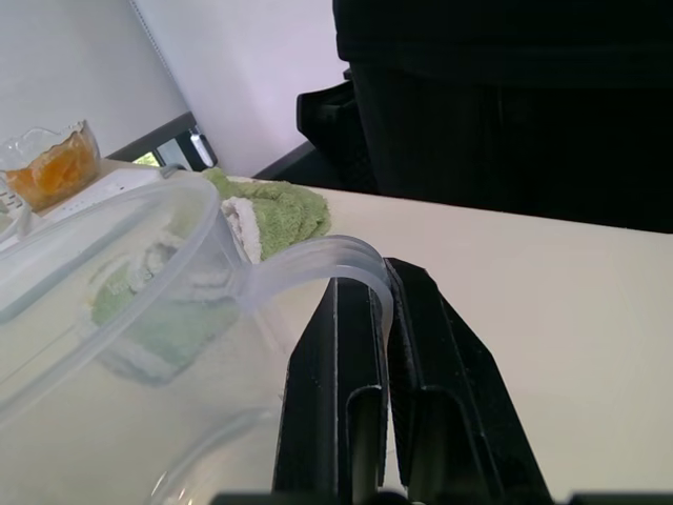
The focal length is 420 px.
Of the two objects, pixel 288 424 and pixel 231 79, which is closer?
pixel 288 424

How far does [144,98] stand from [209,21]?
0.720 feet

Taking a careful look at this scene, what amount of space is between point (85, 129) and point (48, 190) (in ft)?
0.279

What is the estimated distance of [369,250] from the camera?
0.292ft

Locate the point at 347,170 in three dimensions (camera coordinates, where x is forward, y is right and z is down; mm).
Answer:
(762, 29, -152)

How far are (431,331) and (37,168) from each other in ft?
1.699

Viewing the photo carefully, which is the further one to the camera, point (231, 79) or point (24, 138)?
point (231, 79)

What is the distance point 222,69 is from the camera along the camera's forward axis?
2.634ft

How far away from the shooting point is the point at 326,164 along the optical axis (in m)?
0.853

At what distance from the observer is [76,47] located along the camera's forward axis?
2.504ft

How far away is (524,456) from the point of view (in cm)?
5.6

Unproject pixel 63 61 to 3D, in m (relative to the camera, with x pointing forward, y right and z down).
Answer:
(0.755, -0.493, -0.355)

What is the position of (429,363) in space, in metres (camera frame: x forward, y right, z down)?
(0.063, 0.015, 0.016)

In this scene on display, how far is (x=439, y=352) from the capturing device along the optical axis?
64 mm

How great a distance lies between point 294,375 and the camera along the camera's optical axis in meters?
0.063

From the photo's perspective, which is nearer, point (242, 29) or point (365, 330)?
point (365, 330)

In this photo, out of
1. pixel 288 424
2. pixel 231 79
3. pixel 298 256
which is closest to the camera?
pixel 288 424

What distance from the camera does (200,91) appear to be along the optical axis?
32.80 inches

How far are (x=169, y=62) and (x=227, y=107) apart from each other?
13.5cm

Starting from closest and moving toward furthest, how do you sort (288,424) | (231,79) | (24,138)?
1. (288,424)
2. (24,138)
3. (231,79)

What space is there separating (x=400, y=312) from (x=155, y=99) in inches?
37.45

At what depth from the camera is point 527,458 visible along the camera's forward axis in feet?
0.184

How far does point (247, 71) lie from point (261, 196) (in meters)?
0.637
